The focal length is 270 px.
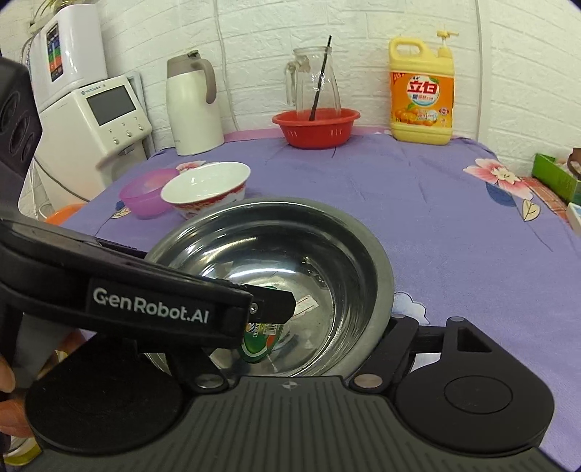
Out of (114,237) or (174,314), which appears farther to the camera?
(114,237)

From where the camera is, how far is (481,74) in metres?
0.44

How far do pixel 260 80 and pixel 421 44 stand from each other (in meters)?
0.39

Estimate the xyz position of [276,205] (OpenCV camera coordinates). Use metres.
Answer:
(-0.008, -0.018, 0.158)

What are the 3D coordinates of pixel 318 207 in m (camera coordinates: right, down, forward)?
(0.015, -0.016, 0.152)

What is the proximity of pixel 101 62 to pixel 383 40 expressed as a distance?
74.6 centimetres

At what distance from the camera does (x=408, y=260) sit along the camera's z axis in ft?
0.74

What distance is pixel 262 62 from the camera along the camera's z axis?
55.7cm

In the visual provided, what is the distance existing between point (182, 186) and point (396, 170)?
0.31m

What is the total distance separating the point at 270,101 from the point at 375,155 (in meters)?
0.32

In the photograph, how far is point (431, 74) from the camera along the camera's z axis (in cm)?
40.6

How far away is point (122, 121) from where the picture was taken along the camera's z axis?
0.57m

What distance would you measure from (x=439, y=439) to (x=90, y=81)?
855mm

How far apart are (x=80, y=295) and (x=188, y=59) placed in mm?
625

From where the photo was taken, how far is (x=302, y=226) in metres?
0.16

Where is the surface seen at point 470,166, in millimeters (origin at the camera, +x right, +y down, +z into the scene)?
(307, -120, 382)

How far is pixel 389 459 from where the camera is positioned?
0.105 ft

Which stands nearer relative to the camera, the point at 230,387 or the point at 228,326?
the point at 230,387

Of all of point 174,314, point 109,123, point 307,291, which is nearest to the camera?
point 174,314

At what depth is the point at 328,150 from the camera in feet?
1.60

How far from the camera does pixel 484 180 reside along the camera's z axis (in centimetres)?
32.4

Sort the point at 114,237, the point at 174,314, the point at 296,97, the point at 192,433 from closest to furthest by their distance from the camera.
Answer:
the point at 192,433 < the point at 174,314 < the point at 114,237 < the point at 296,97

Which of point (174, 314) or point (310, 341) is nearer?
point (174, 314)
